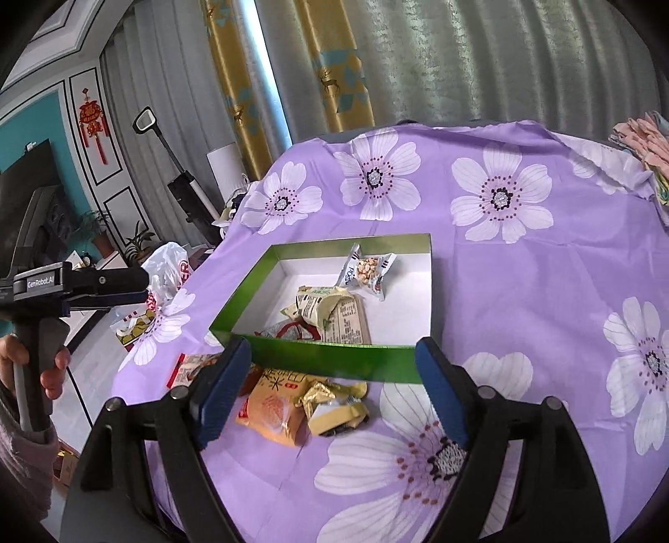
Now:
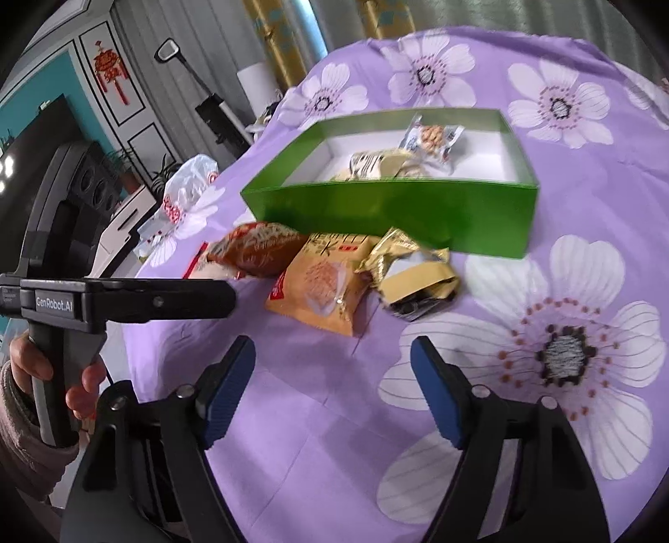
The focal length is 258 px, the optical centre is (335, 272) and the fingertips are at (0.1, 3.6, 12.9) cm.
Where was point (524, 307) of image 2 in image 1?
[424, 424]
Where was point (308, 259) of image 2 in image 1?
[263, 392]
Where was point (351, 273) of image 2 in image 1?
[293, 407]
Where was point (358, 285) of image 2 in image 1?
[298, 413]
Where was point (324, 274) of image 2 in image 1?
[274, 406]
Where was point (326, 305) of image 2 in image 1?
[276, 428]
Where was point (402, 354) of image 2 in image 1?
[329, 459]
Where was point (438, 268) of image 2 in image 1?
[348, 411]
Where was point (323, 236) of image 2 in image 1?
[274, 372]
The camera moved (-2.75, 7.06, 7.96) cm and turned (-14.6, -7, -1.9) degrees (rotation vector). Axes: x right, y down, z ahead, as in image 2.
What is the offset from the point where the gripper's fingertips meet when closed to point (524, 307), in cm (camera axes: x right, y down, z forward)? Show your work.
In image 1: (424, 424)
Lens distortion: too large to triangulate
Estimated depth ≈ 14.7 cm
Right of the camera ≈ 13.5 cm
Down from the camera ≈ 2.5 cm
Offset = (right, down, depth) - fingertips = (13.5, 2.5, 14.7) - (0.1, 3.6, 12.9) = (13.4, -1.1, 1.8) cm
Between the fingers? no
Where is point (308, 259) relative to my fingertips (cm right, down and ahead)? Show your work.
In image 1: (263, 392)
Lens distortion: too large to triangulate
Estimated depth ≈ 20.7 cm
Right of the camera = (x - centre x) * depth / focal length = (308 - 335) * 20.7 / 258 = -2.2 cm
Down from the camera = (y - centre y) * depth / focal length = (259 - 272) * 20.7 / 258 = -1.0 cm
Offset = (right, down, depth) - fingertips = (-2.2, -1.0, 20.7) - (0.1, 3.6, 12.9) = (-2.3, -4.6, 7.8) cm
Between the fingers? no
